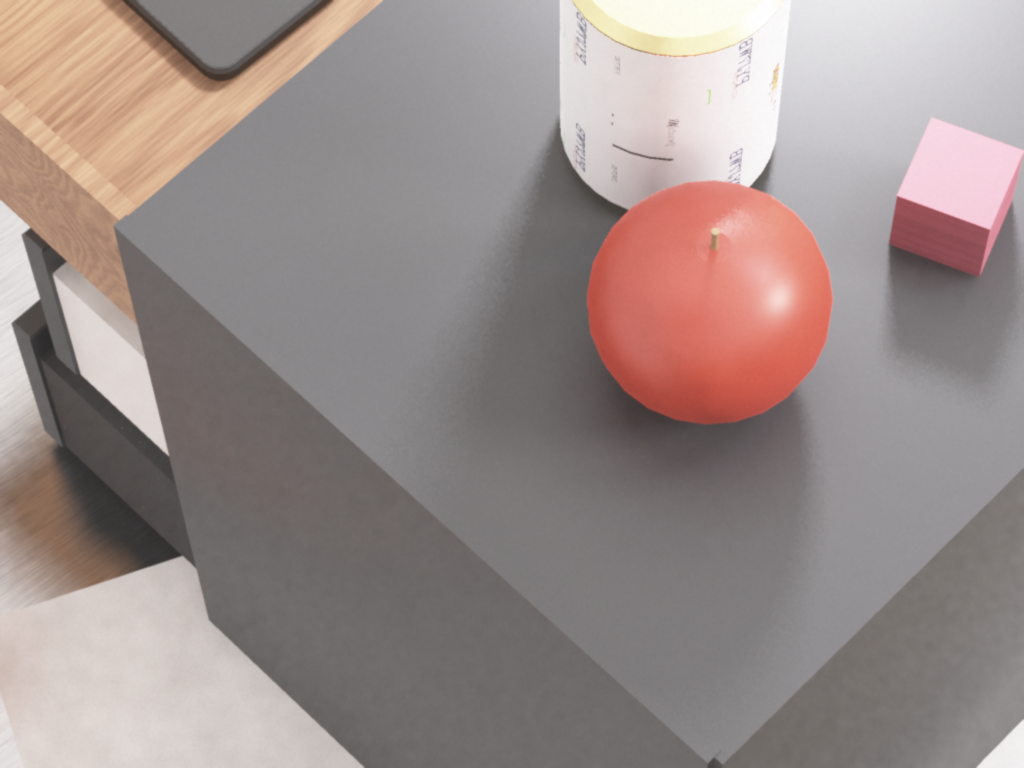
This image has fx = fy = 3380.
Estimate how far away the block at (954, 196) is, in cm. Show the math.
Real size ≈ 4.5 cm
Edge pixels: (932, 258), (977, 134)
Apparent size = √((977 − 932)² + (258 − 134)²) = 132 px
Depth = focal length × real size ÷ apparent size = 3380 × 4.5 ÷ 132 = 115.2 cm
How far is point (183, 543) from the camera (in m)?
1.445
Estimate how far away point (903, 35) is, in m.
1.178
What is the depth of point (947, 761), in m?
1.358
